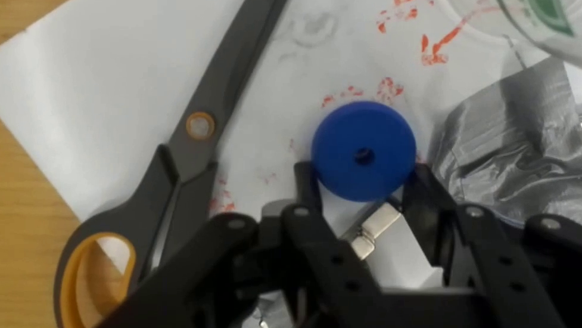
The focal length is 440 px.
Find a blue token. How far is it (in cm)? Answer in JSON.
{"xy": [363, 129], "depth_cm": 15.3}
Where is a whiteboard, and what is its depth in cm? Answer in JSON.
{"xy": [79, 70], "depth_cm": 16.0}
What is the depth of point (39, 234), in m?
0.185
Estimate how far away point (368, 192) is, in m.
0.158
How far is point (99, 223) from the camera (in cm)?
16.8
